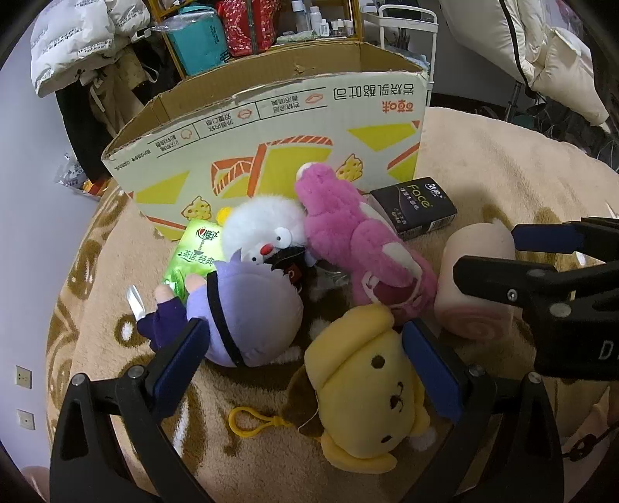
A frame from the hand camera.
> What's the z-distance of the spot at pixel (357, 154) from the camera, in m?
Around 0.164 m.
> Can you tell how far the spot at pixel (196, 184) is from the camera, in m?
Around 0.160 m.
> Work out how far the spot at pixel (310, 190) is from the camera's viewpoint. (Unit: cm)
Around 13.8 cm.
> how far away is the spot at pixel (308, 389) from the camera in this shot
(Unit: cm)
Around 10.7 cm.
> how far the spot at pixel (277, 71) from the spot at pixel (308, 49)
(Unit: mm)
Around 43 mm.
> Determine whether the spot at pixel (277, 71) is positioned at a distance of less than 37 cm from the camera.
Yes.
